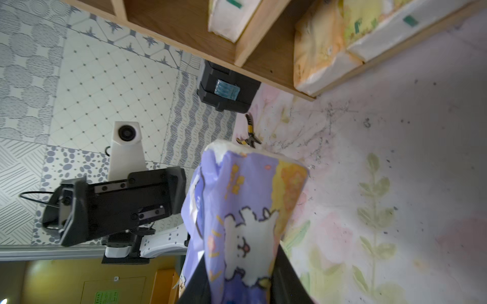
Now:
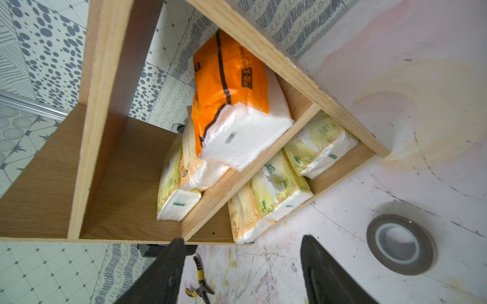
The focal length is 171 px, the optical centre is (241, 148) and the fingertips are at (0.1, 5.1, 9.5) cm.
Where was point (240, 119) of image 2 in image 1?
out of view
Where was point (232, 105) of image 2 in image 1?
out of view
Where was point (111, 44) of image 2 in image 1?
out of view
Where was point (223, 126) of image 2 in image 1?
out of view
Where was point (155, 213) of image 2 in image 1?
[206, 21]
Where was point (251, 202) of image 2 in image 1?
[335, 28]
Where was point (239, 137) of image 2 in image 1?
out of view
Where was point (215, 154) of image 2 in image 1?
out of view
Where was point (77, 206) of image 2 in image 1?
out of view
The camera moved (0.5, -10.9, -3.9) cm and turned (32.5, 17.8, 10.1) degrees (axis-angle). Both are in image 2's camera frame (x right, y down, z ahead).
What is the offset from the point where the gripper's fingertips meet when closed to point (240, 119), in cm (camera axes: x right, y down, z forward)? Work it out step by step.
Same point in image 1: out of view, so can't triangulate
Estimated depth ~ 14.1 cm
Right of the camera = (x - centre x) * depth / focal length = (240 - 241) * 14.1 / 171 = -0.1 cm
Down from the camera = (y - centre y) * depth / focal length = (119 - 148) * 14.1 / 171 = -2.4 cm
Offset = (right, down, depth) - fingertips = (-0.1, -2.4, 14.1) - (0.1, 5.1, 9.5) = (-0.2, -7.5, 4.6) cm
Would the fingertips close on that exact spot? no
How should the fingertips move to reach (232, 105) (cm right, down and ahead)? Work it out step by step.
Same point in image 1: out of view, so can't triangulate
Estimated depth ~ 14.0 cm
Right of the camera = (x - centre x) * depth / focal length = (232 - 241) * 14.0 / 171 = -0.7 cm
Down from the camera = (y - centre y) * depth / focal length = (105 - 148) * 14.0 / 171 = -3.5 cm
Offset = (right, down, depth) - fingertips = (-0.7, -3.5, 14.0) - (0.1, 5.1, 9.5) = (-0.8, -8.6, 4.5) cm
Would the fingertips close on that exact spot? no
